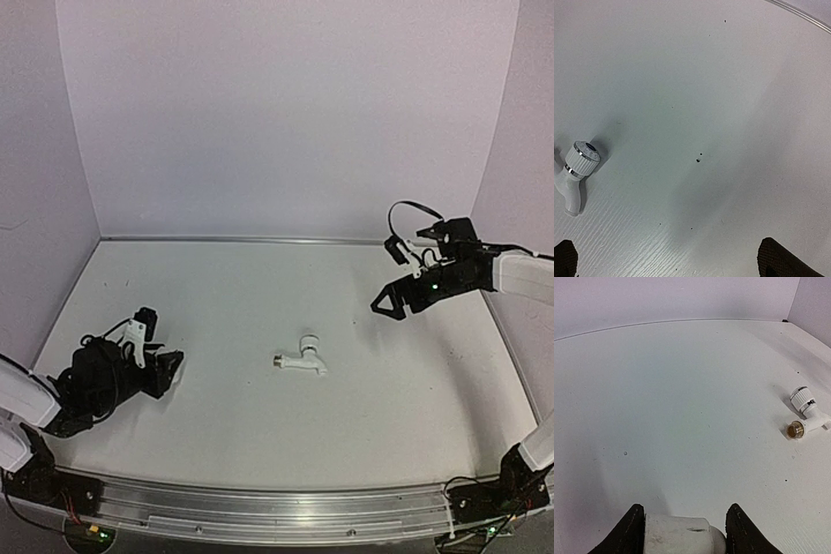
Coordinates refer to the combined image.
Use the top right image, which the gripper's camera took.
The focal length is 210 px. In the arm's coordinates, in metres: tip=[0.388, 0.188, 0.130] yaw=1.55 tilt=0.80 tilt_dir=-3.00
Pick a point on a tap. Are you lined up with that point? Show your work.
Tap: at (569, 172)
Going straight down, the gripper lands at: (689, 231)
Gap right in the image ≈ -0.137 m
Gap up in the image ≈ 0.063 m
Image right, in the arm's axes = (cos(yaw), sin(yaw)) = (cos(1.55), sin(1.55)) = (0.021, 1.000)
Image up, in the arm's axes = (-sin(yaw), cos(yaw)) = (-1.000, 0.021)
Move = gap right × image right + gap up × image up = -0.137 × (0.021, 1.000) + 0.063 × (-1.000, 0.021) = (-0.066, -0.136) m
Goal = tip + move = (0.388, 0.188) + (-0.066, -0.136) = (0.322, 0.052) m
Distance to move = √((-0.066)² + (-0.136)²) = 0.151 m
Lined up (within 0.02 m)? 0.151 ≥ 0.02, so no
